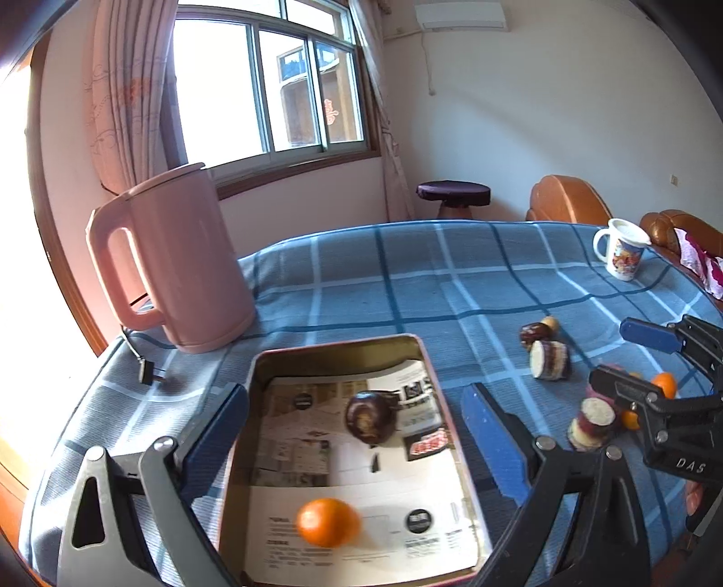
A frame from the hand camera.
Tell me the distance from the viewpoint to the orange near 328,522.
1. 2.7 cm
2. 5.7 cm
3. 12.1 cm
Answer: 3
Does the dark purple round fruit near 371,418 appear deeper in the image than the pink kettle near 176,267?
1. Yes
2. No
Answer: 2
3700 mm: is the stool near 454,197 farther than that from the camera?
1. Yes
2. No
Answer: 2
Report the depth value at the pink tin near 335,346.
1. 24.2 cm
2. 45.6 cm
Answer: 1
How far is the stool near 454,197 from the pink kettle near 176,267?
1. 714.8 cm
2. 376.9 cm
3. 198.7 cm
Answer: 3
